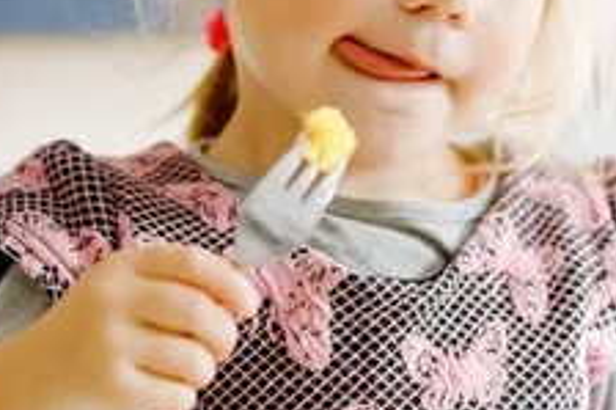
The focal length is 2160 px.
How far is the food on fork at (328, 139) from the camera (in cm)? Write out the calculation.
Endpoints: (328, 106), (328, 172)
Real span ~ 2.4 cm
Span in pixels = 172 - 106 = 66 px
Depth = focal length * real span / span in pixels = 2160 * 2.4 / 66 = 78.5 cm
